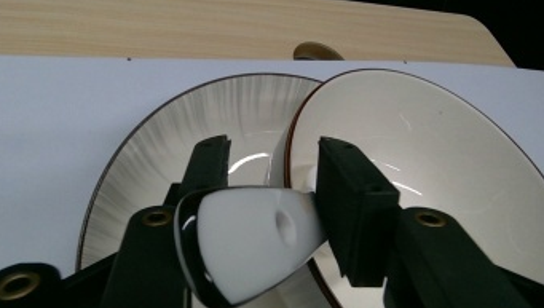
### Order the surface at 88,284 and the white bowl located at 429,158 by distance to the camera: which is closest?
The surface at 88,284.

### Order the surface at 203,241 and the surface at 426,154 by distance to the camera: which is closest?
The surface at 203,241.

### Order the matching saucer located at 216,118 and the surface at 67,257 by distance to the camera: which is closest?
The surface at 67,257.

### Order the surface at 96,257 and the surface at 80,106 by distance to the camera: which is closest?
The surface at 96,257.

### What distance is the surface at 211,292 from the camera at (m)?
~0.060 metres.

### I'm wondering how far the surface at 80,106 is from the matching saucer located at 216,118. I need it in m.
~0.070 metres.

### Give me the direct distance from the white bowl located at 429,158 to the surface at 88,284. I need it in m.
~0.152 metres.

